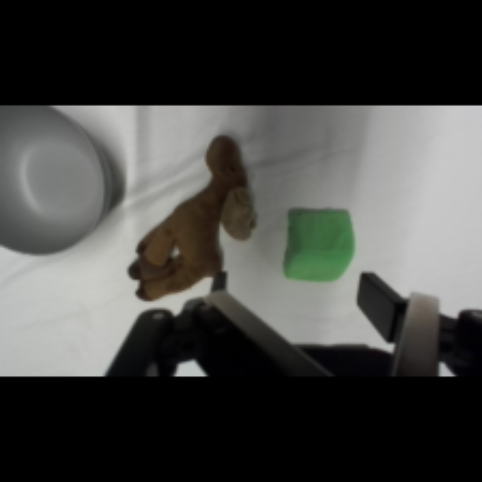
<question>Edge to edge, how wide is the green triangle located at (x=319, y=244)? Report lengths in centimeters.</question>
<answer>8.0 centimeters or so.</answer>
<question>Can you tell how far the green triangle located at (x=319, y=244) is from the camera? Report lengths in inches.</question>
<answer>The camera is 12.5 inches from the green triangle located at (x=319, y=244).</answer>
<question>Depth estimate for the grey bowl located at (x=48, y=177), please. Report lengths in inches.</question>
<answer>Depth: 13.4 inches.</answer>
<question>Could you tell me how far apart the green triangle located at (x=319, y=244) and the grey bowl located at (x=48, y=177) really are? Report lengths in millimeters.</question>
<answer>approx 359 millimeters</answer>
